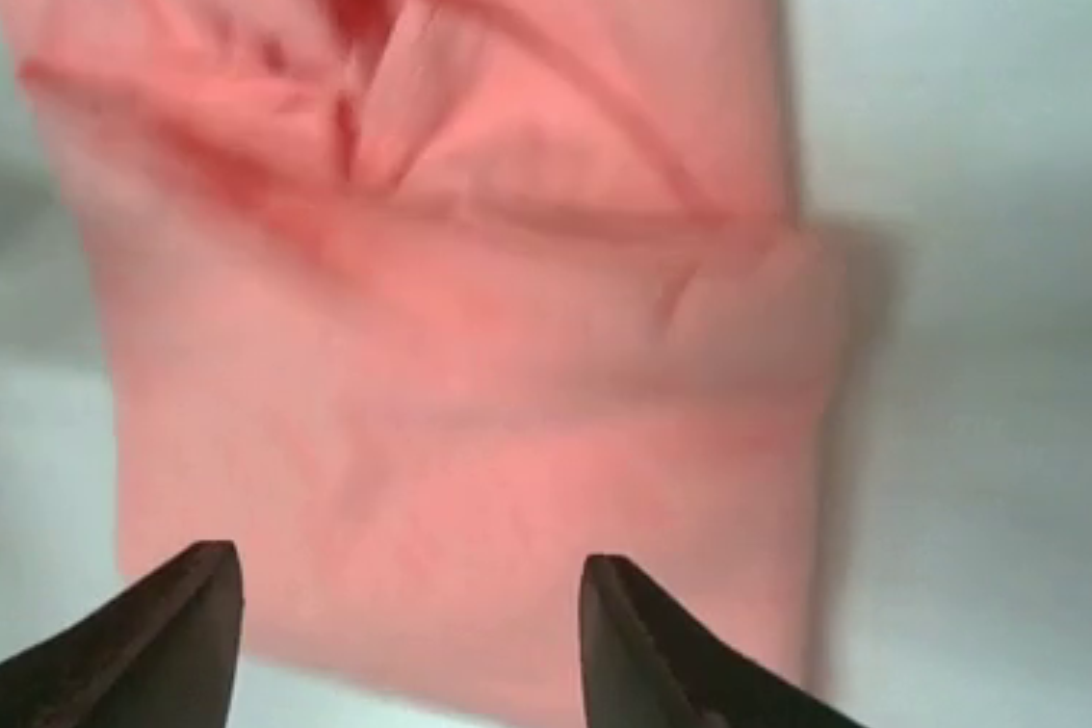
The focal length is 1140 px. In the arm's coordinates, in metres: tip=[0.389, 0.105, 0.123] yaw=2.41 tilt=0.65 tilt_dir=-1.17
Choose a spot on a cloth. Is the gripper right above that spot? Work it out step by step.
Cloth: at (385, 30)
Going straight down, the gripper lands at: (732, 275)
Error right in the picture ~ -0.083 m
Error up in the picture ~ 0.033 m
Picture right, in the arm's axes = (cos(yaw), sin(yaw)) = (cos(2.41), sin(2.41)) = (-0.744, 0.668)
Picture up, in the arm's axes = (-sin(yaw), cos(yaw)) = (-0.668, -0.744)
Move = error right * picture right + error up * picture up = -0.083 * (-0.744, 0.668) + 0.033 * (-0.668, -0.744) = (0.040, -0.080) m
Target = tip + move = (0.389, 0.105) + (0.040, -0.080) = (0.429, 0.025) m
Length of the move = sqrt(0.040**2 + (-0.080)**2) = 0.089 m
Lined up (within 0.02 m)? 0.089 >= 0.02, so no
